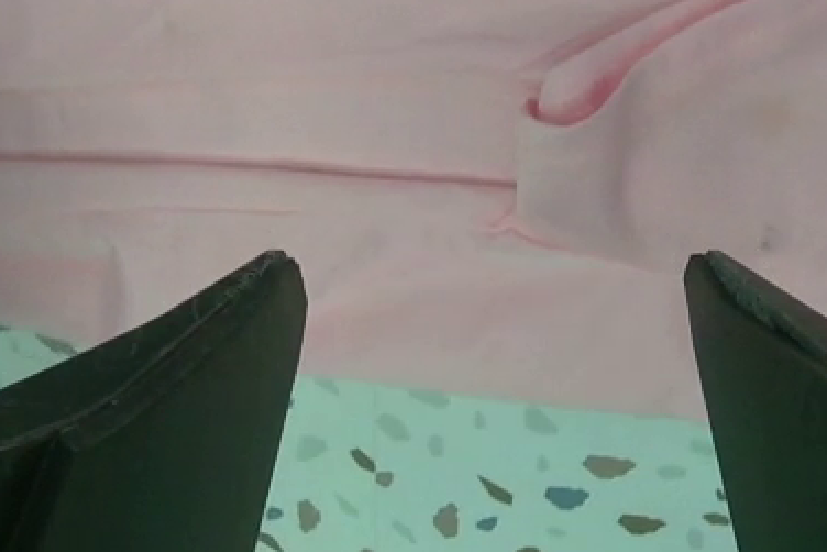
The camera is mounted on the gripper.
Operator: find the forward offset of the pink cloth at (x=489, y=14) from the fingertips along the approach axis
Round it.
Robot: That'd be 0.14 m.
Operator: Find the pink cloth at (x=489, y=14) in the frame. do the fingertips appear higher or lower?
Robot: The fingertips are lower in the frame.
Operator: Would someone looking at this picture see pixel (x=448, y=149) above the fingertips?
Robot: Yes.
